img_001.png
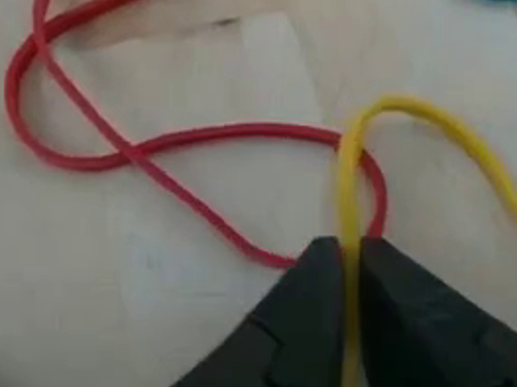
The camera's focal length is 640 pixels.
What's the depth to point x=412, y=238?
113 mm.
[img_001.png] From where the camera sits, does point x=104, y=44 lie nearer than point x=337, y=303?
No.
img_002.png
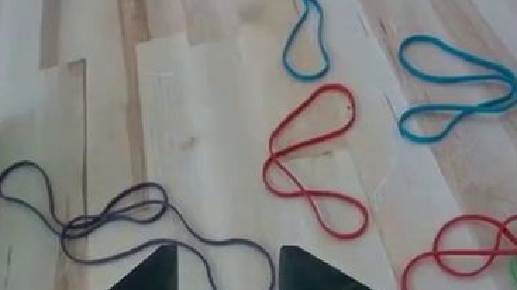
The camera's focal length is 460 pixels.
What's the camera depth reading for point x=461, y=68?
326 mm.
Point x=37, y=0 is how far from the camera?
422 mm.
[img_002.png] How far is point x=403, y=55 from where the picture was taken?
337 mm.
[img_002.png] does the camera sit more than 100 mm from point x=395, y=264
Yes.
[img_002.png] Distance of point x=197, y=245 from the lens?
271 mm.
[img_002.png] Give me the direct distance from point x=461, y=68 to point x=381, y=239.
135 mm.
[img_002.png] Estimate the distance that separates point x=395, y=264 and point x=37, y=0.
388 mm.
